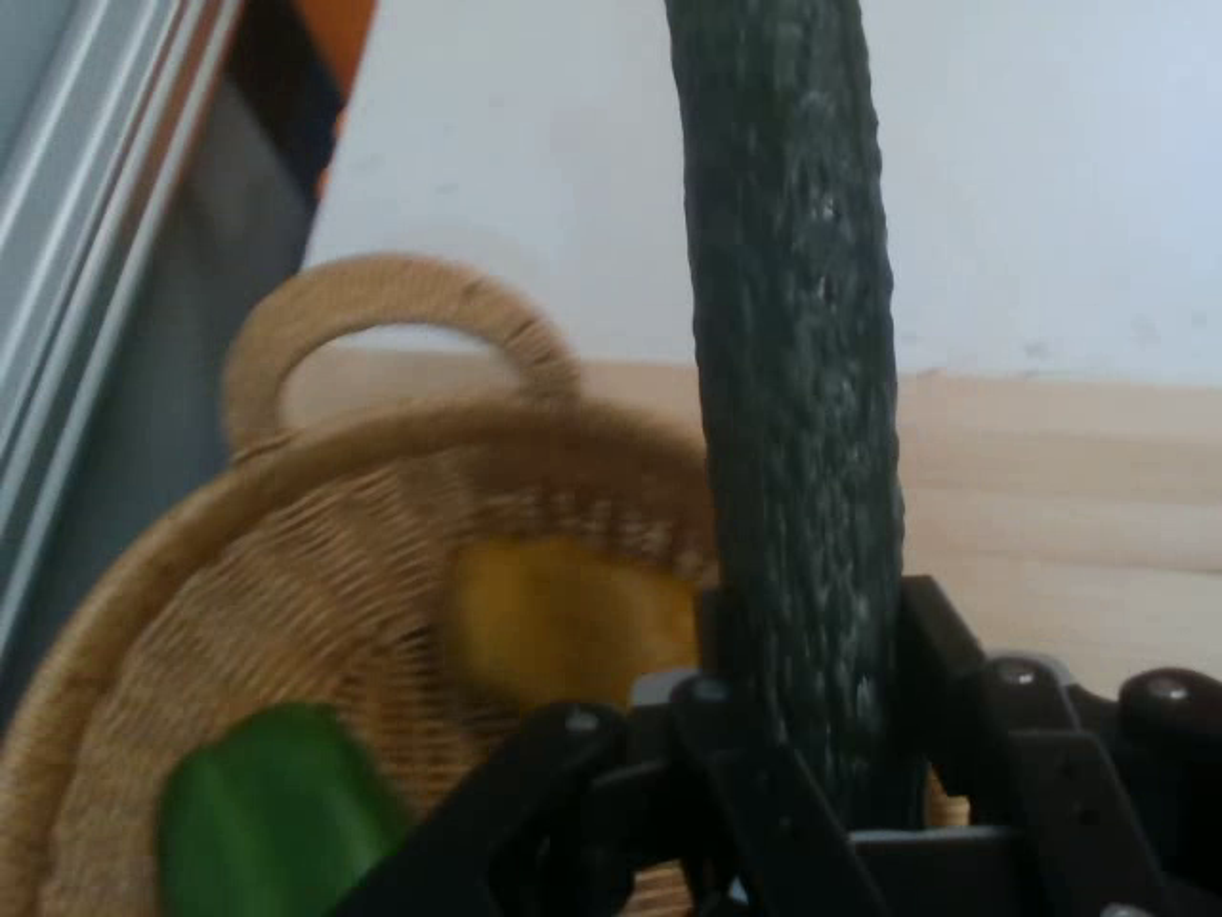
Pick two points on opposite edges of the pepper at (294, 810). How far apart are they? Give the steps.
Physical span ≈ 6.7 cm
Edges: (159, 810), (405, 810)
Apparent span = 405 − 159 = 246 px
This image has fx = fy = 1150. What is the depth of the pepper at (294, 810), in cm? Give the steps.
Distance from the camera = focal length × physical span / apparent span = 1150 × 6.7 / 246 = 31.3 cm
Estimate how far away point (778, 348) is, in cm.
15.7
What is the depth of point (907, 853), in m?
0.11
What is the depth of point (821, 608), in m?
0.16
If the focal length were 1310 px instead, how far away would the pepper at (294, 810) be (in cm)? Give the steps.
Distance from the camera = focal length × physical span / apparent span = 1310 × 6.7 / 246 = 35.7 cm
